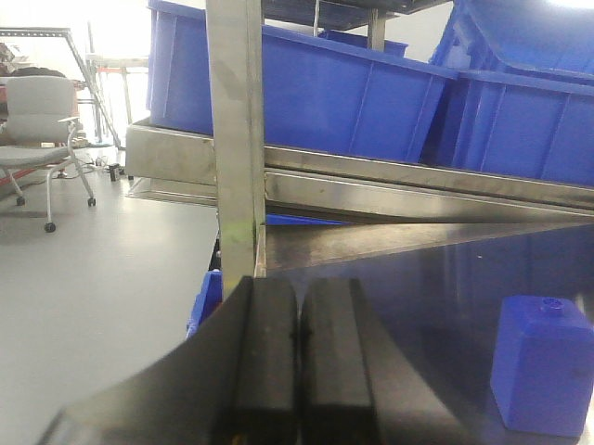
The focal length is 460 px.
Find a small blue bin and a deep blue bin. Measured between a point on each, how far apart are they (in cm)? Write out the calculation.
Small blue bin: pixel (516, 125), depth ≈ 68.5 cm
Deep blue bin: pixel (339, 97), depth ≈ 69.7 cm
Gap across the image ≈ 26.3 cm
Depth gap = 69.7 - 68.5 = 1.2 cm
Straight-line distance = sqrt(gap across the image^2 + depth gap^2) = sqrt(26.3^2 + 1.2^2) = 26.3 cm
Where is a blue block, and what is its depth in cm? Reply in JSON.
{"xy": [543, 361], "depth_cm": 26.2}
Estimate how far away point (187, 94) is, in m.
0.653
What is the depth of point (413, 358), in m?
0.341
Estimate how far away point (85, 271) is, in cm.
204.7
